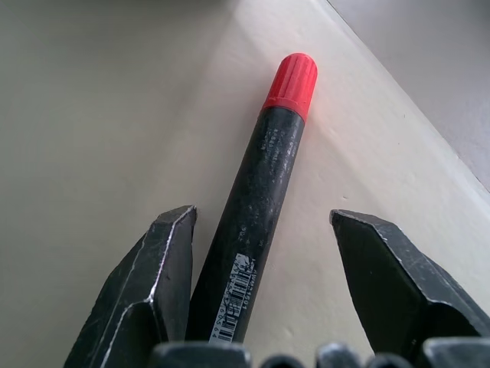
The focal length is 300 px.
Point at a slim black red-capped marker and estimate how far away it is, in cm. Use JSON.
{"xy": [225, 291], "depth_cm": 8.7}
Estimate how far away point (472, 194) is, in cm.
14.8
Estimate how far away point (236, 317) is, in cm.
8.6
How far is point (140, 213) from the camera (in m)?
0.105
